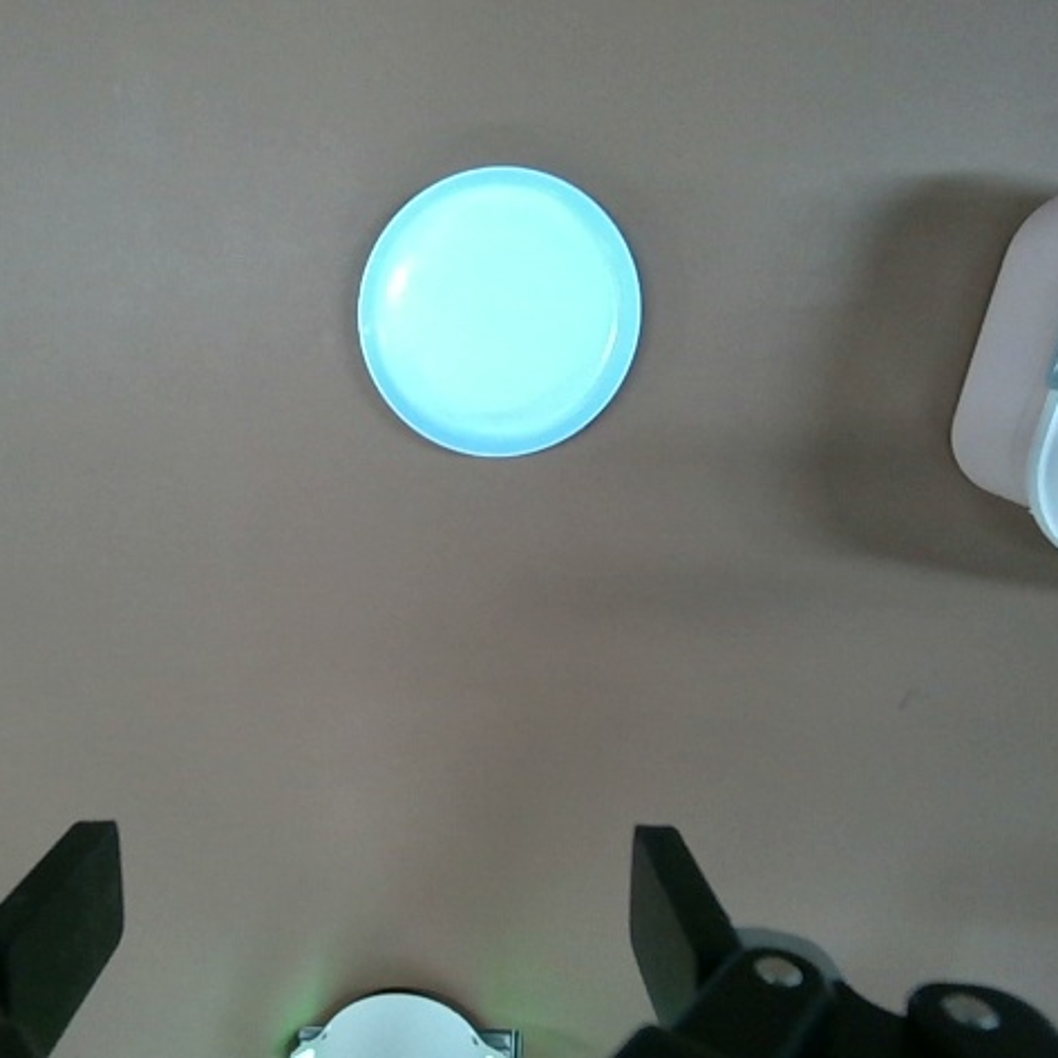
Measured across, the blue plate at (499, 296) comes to 18.6 cm.
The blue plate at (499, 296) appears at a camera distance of 57.8 cm.
